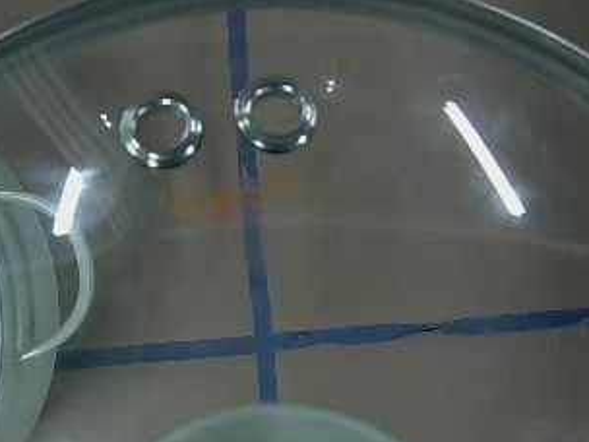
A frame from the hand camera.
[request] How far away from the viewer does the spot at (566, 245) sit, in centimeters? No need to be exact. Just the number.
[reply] 50
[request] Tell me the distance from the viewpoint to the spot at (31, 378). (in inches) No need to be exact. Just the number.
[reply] 17
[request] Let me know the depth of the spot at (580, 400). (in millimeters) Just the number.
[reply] 501
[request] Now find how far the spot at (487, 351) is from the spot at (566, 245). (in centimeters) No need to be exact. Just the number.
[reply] 7
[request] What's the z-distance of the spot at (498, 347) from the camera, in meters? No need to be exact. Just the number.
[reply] 0.50
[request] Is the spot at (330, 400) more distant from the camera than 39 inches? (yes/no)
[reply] no
